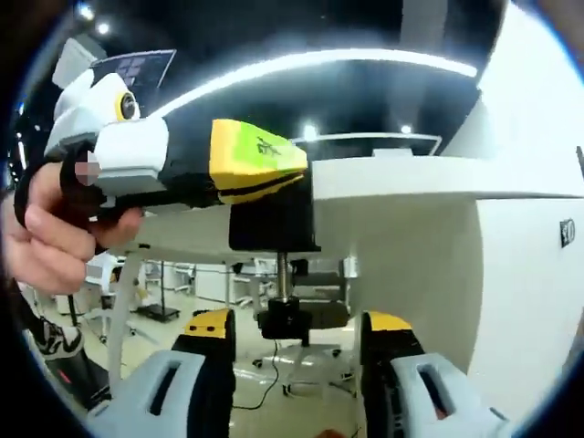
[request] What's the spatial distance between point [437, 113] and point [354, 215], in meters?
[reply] approx. 3.53 m
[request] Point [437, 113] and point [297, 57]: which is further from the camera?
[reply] point [437, 113]
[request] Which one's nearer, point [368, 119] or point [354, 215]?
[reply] point [354, 215]
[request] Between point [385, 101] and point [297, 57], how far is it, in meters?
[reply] approx. 1.57 m
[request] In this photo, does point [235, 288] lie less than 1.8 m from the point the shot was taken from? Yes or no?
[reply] no
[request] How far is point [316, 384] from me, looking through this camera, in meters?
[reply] approx. 0.71 m
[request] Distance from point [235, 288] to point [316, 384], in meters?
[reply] approx. 2.04 m
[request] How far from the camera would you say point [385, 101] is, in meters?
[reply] approx. 2.30 m
